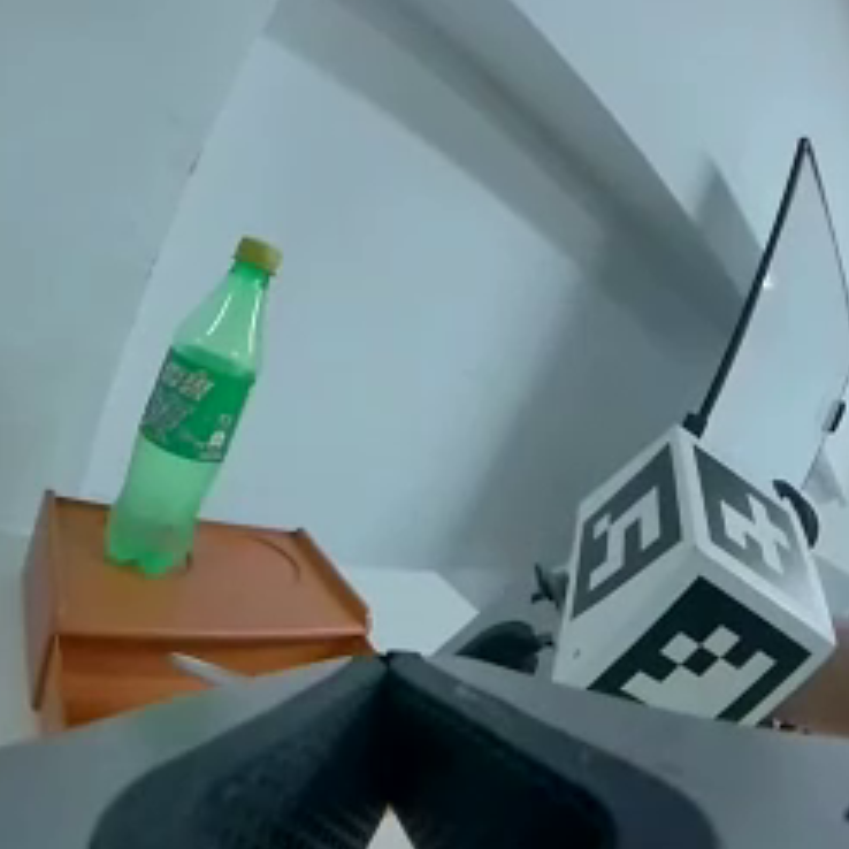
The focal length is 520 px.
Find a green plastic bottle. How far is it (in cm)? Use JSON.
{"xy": [208, 374], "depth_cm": 30.9}
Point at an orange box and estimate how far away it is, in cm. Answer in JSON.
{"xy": [253, 602], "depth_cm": 37.1}
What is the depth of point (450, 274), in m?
0.794
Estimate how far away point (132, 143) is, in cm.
36.5
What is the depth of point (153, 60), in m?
0.349
